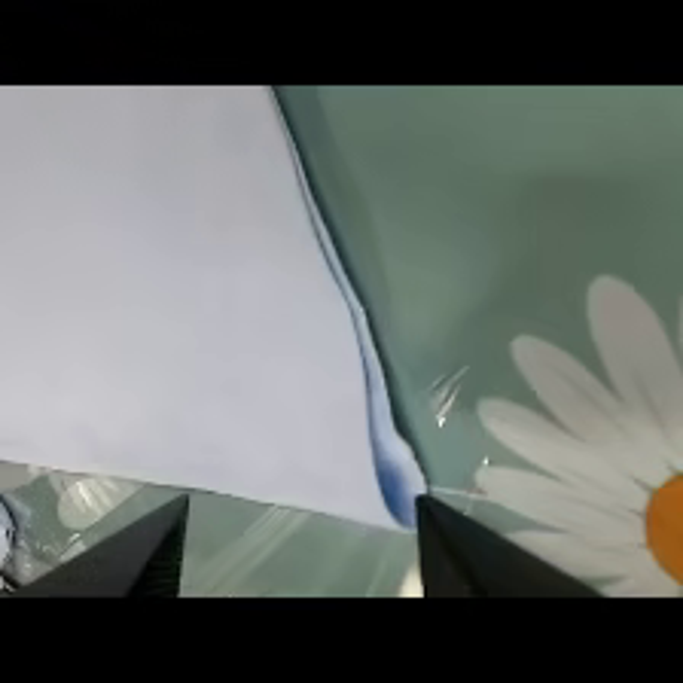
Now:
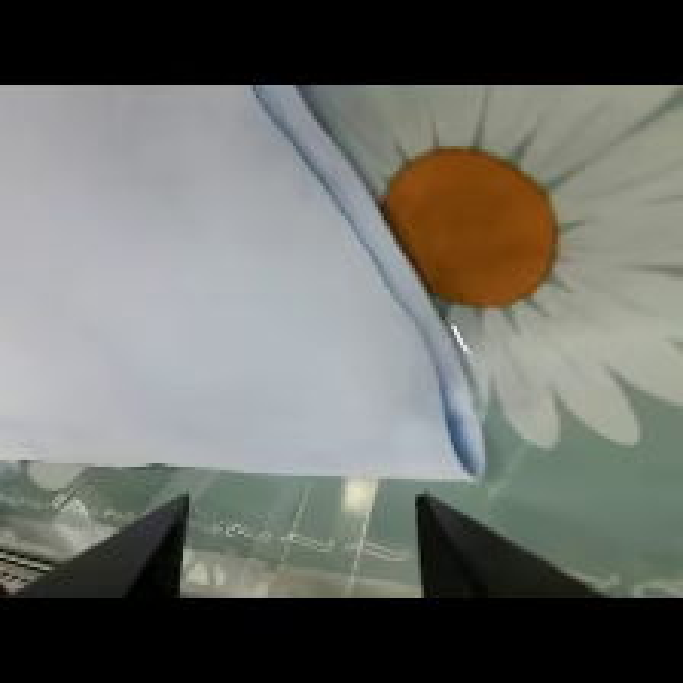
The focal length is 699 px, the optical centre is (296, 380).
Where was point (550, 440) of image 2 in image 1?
out of view
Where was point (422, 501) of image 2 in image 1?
on the gripper
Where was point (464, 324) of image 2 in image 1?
out of view
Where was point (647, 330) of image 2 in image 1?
out of view
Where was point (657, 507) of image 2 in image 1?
out of view
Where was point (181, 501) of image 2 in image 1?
on the gripper
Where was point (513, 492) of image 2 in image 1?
out of view
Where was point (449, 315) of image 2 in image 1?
out of view
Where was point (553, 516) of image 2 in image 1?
out of view
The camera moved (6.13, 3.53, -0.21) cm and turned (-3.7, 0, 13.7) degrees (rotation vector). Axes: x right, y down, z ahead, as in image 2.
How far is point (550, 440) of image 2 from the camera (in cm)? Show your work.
In image 1: out of view, so can't triangulate
Depth ≈ 17.9 cm
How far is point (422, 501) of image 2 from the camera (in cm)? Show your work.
In image 1: it moves with the camera, so can't triangulate
Depth ≈ 19.2 cm
